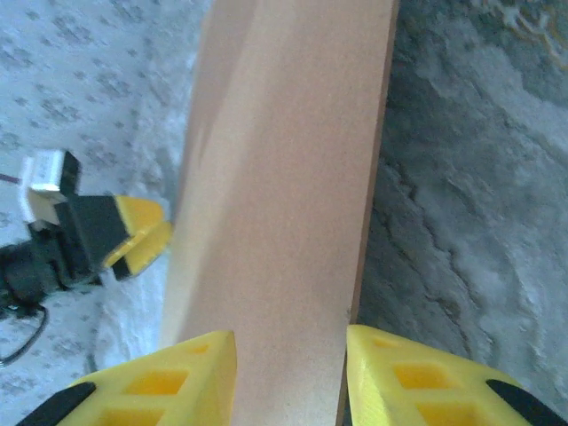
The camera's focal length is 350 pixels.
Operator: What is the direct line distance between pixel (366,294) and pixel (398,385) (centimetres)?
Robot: 11.1 centimetres
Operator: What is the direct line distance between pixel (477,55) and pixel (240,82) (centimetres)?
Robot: 18.7 centimetres
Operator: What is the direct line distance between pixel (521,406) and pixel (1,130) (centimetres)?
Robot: 62.3 centimetres
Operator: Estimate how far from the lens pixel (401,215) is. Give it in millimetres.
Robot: 160 millimetres
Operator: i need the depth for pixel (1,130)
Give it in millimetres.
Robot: 478 millimetres
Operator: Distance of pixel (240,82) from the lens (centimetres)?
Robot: 28.1 centimetres
